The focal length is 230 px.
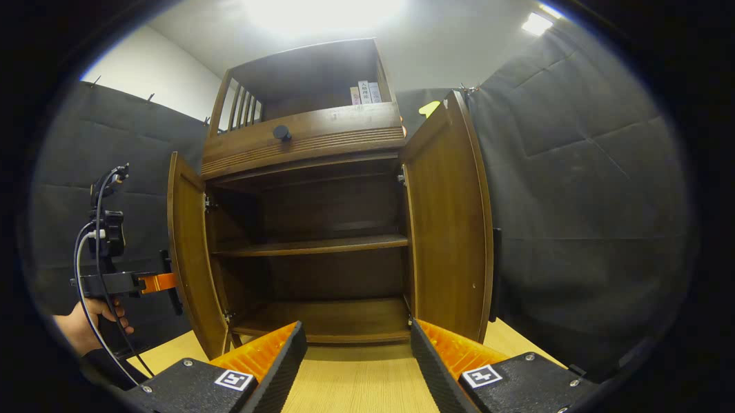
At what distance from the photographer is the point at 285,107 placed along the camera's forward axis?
84.0 cm

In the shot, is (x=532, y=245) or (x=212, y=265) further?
(x=532, y=245)

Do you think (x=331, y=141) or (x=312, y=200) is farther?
(x=312, y=200)

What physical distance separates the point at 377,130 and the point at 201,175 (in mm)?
487

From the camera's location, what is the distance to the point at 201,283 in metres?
0.390

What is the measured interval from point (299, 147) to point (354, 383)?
2.192ft

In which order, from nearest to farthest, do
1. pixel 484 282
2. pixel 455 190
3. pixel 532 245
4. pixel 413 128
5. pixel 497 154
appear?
pixel 484 282
pixel 455 190
pixel 532 245
pixel 497 154
pixel 413 128

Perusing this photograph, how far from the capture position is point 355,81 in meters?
0.797

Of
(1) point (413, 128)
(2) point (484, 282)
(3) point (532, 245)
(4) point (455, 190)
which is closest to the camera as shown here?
(2) point (484, 282)

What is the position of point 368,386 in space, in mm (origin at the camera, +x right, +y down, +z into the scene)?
(9, 479, 358)

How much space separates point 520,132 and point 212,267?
1218 mm

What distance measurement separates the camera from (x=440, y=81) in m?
1.250

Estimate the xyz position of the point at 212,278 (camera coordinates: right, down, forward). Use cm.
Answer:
(-40.9, 20.6, 45.2)

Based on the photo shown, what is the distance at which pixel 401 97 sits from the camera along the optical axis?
1.254 meters

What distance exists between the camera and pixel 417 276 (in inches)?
18.82

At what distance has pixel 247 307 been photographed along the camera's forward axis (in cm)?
58.9

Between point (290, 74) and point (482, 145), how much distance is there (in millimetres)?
972

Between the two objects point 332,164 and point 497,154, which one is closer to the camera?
point 332,164

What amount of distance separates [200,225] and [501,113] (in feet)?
4.168

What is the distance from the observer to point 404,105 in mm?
1236

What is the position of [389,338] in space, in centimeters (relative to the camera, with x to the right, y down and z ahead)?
(6.3, 38.7, 48.1)

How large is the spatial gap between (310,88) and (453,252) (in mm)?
911

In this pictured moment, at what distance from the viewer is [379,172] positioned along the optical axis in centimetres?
67.2
